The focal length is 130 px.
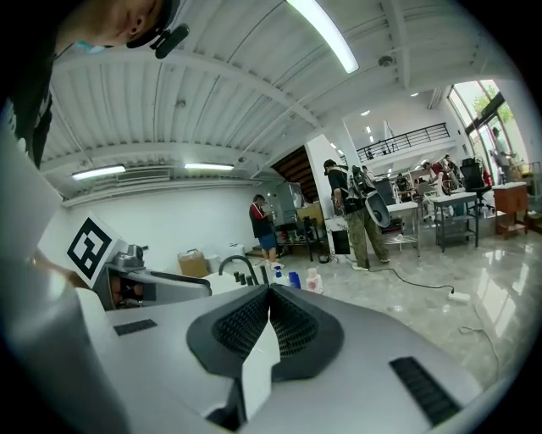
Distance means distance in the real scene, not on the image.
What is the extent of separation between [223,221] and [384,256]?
411.5 cm

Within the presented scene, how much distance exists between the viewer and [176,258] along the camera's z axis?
2900 millimetres

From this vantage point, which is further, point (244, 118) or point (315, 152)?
point (315, 152)

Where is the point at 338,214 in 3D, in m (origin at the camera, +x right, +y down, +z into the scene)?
(1.465, -0.077, 2.644)

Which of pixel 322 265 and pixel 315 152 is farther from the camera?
pixel 315 152

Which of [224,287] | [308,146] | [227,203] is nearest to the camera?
[224,287]

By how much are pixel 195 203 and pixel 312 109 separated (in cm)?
382.7

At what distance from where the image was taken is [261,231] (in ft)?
8.16

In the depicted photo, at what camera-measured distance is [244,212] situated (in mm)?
4527

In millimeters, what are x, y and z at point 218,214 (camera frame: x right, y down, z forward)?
(-1701, -112, 3911)

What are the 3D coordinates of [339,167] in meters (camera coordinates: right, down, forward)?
(0.945, -0.707, 1.616)

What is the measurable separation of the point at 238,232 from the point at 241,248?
80.3cm

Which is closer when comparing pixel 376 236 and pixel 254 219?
pixel 376 236

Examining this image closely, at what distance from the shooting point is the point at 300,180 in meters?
4.37

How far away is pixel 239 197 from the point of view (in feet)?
14.69

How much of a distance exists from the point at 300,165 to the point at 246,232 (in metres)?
2.88

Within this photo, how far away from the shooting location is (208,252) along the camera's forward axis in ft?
11.54

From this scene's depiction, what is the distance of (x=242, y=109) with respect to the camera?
68.19 inches

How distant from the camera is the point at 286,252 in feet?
11.22

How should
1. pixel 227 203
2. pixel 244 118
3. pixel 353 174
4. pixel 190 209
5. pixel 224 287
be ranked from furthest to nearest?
pixel 227 203 → pixel 190 209 → pixel 244 118 → pixel 353 174 → pixel 224 287

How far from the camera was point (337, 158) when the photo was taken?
14.722ft

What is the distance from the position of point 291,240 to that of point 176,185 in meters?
3.29

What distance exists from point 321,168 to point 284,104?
1.87 meters
